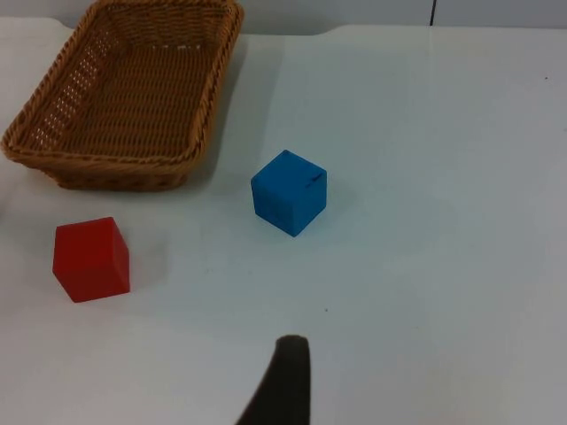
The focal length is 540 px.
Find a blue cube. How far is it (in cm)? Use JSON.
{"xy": [290, 191], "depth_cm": 46.8}
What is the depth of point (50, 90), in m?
0.56
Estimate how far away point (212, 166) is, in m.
0.57
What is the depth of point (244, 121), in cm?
60.9
